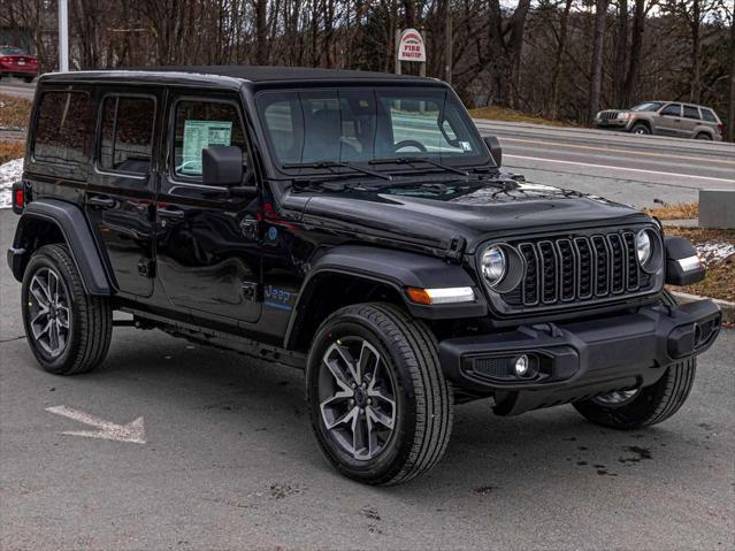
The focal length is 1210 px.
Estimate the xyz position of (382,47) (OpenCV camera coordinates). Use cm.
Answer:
(59, -906, 4809)

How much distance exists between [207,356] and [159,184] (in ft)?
5.98

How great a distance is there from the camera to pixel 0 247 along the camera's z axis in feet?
42.9

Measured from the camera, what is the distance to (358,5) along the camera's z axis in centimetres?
4019

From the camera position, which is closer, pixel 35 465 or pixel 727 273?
pixel 35 465

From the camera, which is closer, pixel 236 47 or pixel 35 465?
pixel 35 465

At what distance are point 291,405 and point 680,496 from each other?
2.42 metres

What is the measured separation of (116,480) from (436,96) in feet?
9.49

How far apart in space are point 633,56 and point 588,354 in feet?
162

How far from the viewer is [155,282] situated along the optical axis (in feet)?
22.4

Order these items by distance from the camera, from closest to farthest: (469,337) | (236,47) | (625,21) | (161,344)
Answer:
(469,337) → (161,344) → (236,47) → (625,21)

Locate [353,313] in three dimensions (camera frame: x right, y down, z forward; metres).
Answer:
(-0.06, 0.17, 5.35)

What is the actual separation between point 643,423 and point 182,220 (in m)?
2.68

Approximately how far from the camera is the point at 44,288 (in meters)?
7.64

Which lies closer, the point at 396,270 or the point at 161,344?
the point at 396,270

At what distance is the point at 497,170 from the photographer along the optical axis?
22.5 ft

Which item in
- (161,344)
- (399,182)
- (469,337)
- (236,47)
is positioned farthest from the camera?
(236,47)

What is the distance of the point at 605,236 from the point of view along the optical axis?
550 centimetres

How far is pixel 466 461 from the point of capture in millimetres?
5871

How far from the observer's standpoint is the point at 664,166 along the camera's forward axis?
2158 centimetres

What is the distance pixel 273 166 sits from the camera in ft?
19.9

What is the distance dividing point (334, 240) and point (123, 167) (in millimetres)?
1987

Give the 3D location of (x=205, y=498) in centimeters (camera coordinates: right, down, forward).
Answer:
(-71, 98, 529)
